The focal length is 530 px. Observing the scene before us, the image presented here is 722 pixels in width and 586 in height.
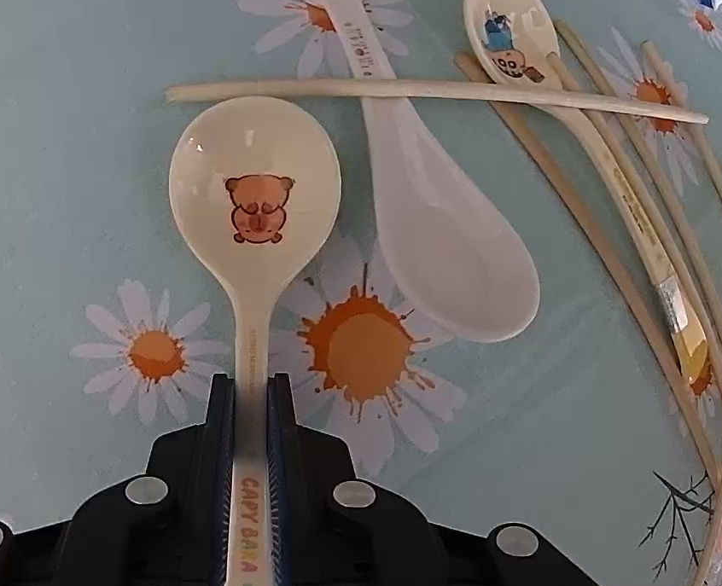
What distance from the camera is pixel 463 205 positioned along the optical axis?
13.9 centimetres

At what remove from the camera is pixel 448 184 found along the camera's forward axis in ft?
0.461

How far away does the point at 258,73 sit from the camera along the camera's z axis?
0.464 ft

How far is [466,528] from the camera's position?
13.9 centimetres

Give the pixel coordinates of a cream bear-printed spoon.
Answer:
[253,236]

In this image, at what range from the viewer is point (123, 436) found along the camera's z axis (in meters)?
0.120

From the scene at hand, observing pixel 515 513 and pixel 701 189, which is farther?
pixel 701 189

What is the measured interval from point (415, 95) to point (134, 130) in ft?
0.266

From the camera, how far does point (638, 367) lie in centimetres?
16.0

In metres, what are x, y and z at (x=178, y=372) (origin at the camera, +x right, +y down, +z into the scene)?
(-0.045, 0.020, 0.126)

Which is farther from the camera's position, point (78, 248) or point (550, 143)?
point (550, 143)

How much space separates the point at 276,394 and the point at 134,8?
0.123m

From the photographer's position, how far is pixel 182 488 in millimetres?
81

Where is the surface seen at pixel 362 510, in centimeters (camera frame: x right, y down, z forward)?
(0.1, 3.4, 7.9)

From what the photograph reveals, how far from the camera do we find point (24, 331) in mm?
116

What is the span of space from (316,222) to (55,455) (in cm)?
9.1

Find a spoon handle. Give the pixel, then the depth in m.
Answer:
(247,509), 0.116 m

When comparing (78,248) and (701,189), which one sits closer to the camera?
(78,248)

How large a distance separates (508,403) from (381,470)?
0.041 metres
